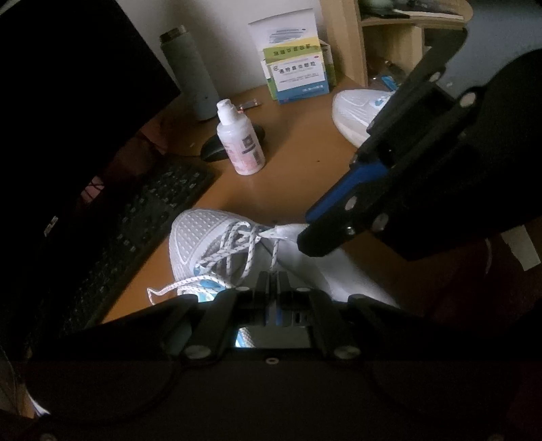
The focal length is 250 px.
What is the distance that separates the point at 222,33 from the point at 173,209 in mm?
398

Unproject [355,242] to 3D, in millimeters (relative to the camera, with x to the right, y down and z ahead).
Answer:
(84, 23, 243)

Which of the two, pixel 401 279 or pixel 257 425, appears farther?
pixel 401 279

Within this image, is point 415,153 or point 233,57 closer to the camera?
point 415,153

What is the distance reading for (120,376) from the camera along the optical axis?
0.04 m

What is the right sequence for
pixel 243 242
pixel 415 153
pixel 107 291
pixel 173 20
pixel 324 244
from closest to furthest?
pixel 415 153
pixel 324 244
pixel 243 242
pixel 107 291
pixel 173 20

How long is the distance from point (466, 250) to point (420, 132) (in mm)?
175

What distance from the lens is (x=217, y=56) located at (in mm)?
465

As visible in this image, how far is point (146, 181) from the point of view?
0.36 metres

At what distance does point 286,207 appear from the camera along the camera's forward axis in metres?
0.29

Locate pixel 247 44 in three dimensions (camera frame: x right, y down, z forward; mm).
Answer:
(-53, -382, 457)

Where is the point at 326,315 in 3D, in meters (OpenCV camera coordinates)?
(0.019, 0.034, 0.083)

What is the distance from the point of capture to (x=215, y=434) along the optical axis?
33 millimetres

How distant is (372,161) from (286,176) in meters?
0.21

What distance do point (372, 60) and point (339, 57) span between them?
0.10m

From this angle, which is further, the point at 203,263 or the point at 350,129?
the point at 350,129

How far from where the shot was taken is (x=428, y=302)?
0.604ft

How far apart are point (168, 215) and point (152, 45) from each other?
0.40 metres

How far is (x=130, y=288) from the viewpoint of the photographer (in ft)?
0.92

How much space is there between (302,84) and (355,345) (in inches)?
17.70

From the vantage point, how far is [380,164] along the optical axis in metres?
0.11

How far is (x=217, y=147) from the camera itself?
0.37 metres

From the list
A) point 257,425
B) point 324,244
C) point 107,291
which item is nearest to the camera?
point 257,425
